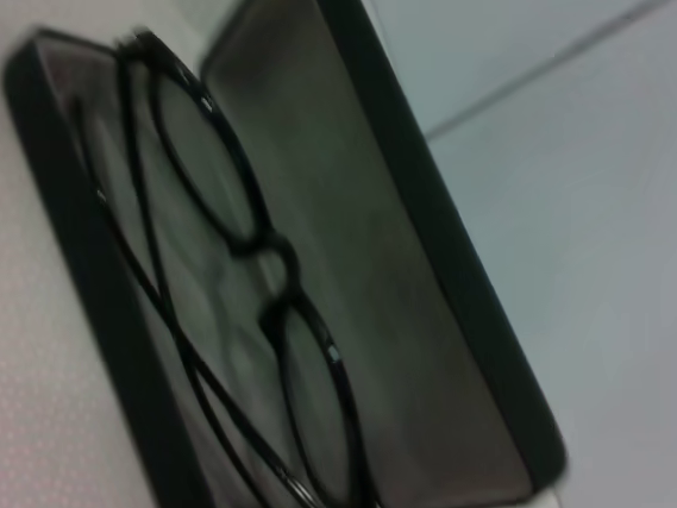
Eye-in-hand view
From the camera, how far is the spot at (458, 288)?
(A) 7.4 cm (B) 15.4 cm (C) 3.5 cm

(B) 15.4 cm

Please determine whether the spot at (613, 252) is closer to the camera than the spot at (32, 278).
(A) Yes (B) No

(B) No

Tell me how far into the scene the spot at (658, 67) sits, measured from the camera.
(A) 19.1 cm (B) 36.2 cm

(B) 36.2 cm

